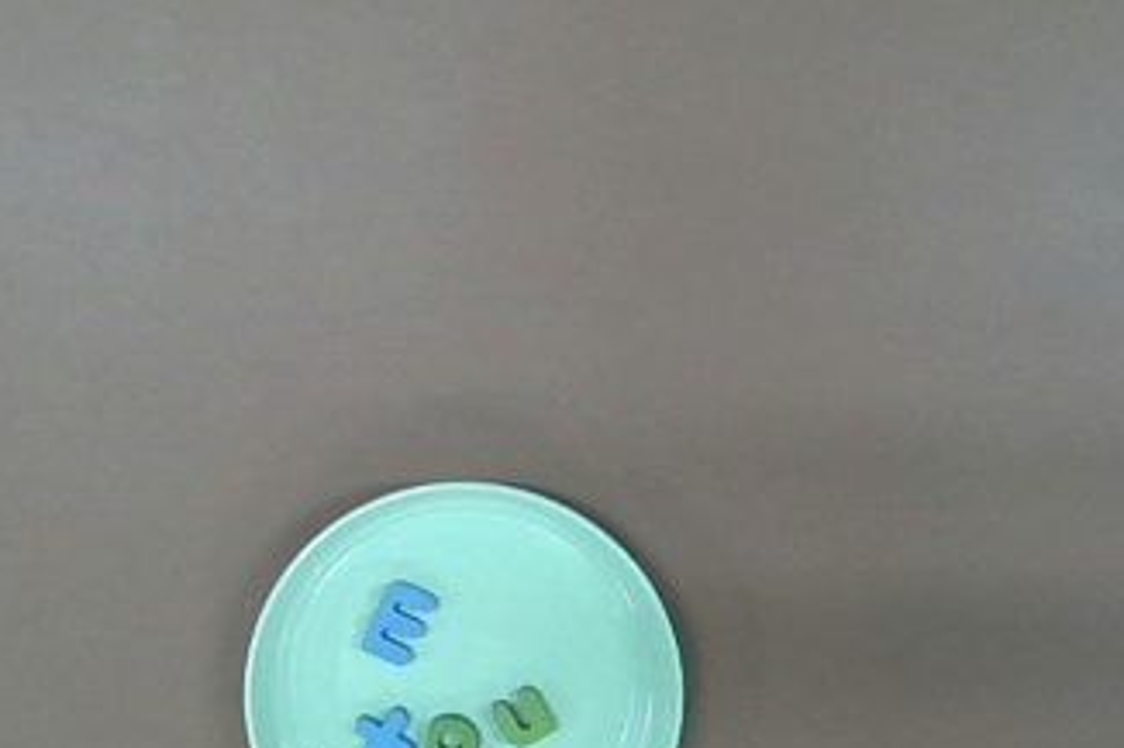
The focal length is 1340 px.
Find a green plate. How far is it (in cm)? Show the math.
Pixel: (467, 691)
Edges: (246, 696), (680, 696)
Size in pixels = 680 - 246 = 434 px
True size ≈ 19.9 cm
Depth = focal length * true size / size in pixels = 1340 * 19.9 / 434 = 61.4 cm
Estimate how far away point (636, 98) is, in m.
0.610
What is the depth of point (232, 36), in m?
0.606
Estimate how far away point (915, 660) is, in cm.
63.3
